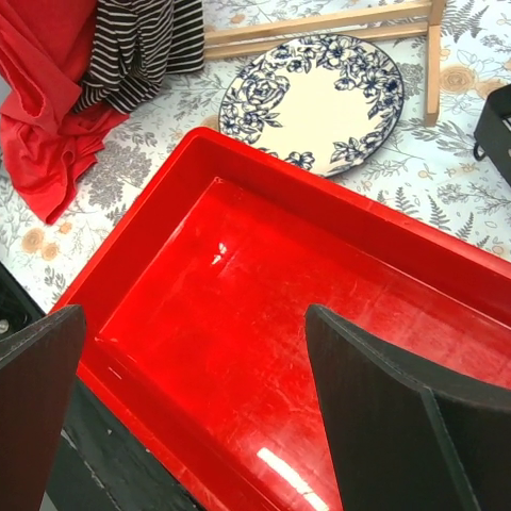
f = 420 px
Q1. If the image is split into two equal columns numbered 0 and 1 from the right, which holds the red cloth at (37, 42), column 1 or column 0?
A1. Column 1

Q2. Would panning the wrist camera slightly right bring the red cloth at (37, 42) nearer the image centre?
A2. No

